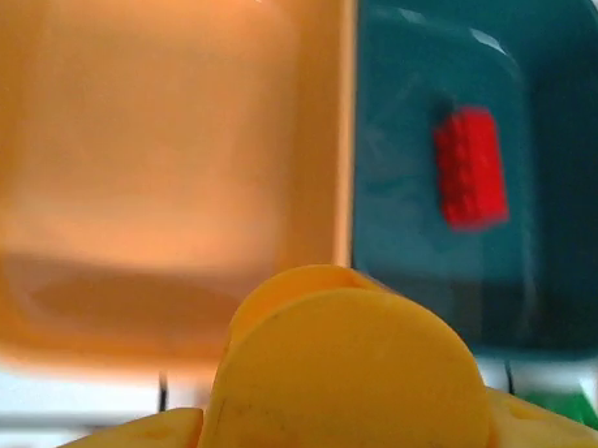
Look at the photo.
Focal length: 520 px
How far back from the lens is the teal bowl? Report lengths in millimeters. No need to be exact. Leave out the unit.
350
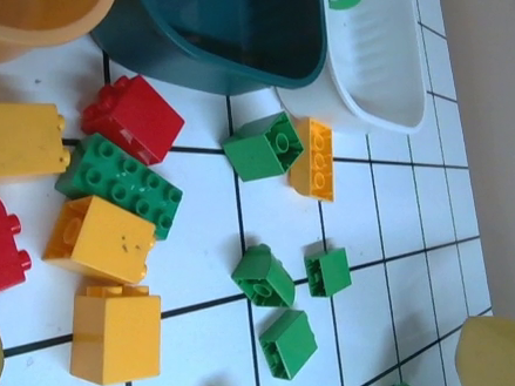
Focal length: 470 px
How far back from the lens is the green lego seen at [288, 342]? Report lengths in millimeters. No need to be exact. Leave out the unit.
319
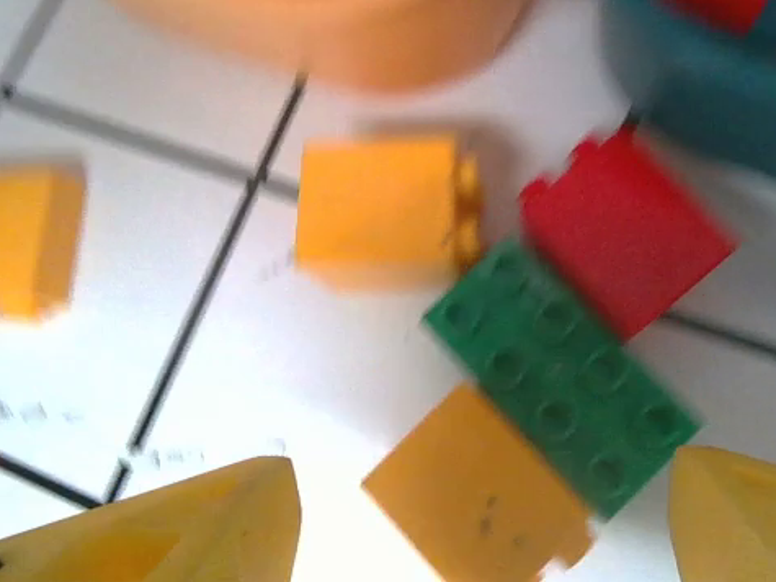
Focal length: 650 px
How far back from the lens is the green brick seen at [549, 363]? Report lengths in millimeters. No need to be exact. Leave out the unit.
150
